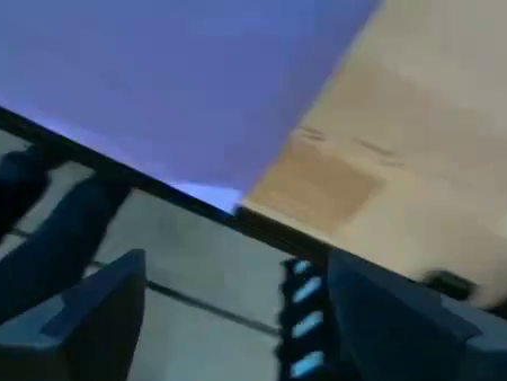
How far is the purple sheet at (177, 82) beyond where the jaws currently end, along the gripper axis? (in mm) 79
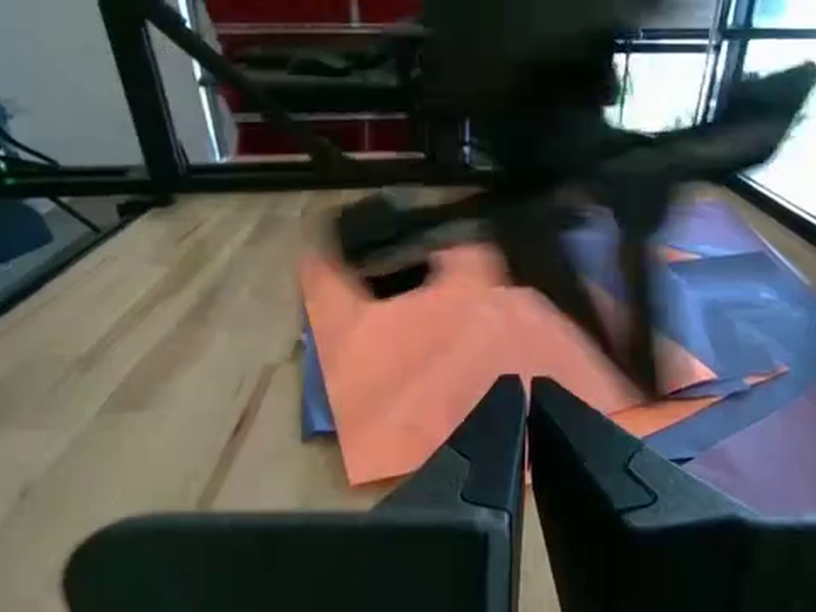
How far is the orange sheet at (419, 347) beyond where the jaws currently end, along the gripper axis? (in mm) 263
